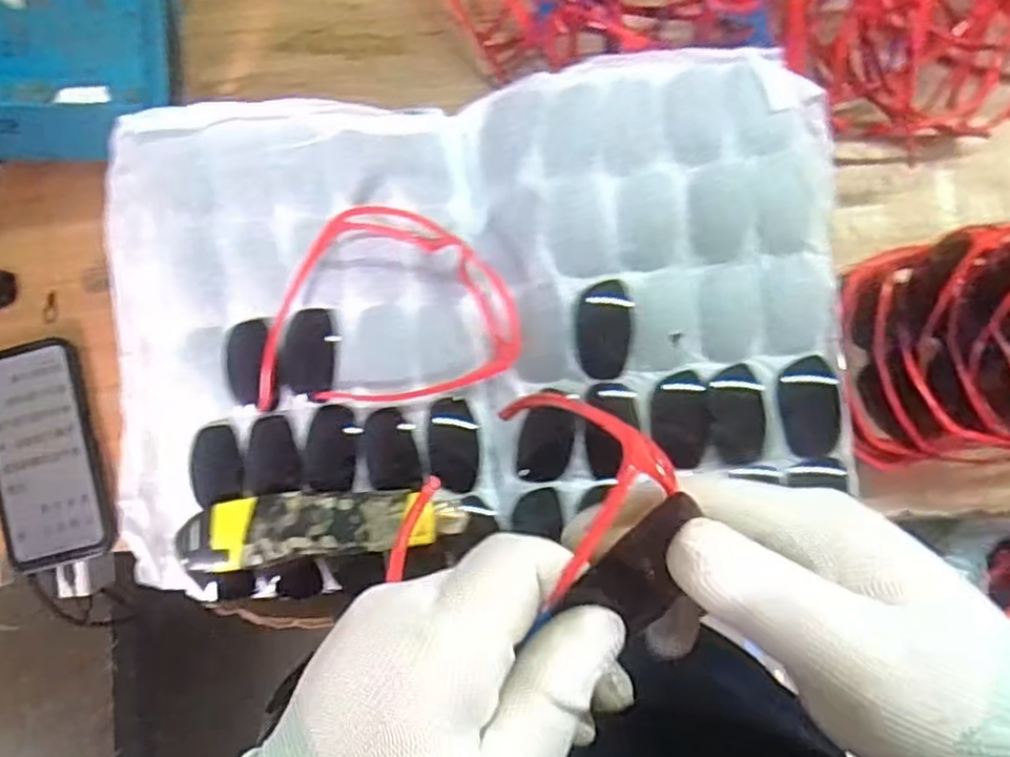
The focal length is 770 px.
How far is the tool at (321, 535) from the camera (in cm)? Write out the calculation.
Edges: (174, 542), (464, 508)
Physical size across the line of sight ≈ 16.4 cm
Apparent size = √((464 − 174)² + (542 − 508)²) = 292 px
Distance = focal length × physical size / apparent size = 770 × 16.4 / 292 = 43.2 cm
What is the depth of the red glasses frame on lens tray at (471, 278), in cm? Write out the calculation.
Edges: (267, 336), (522, 336)
Physical size across the line of sight ≈ 14.5 cm
Apparent size = 522 − 267 = 255 px
Distance = focal length × physical size / apparent size = 770 × 14.5 / 255 = 43.8 cm
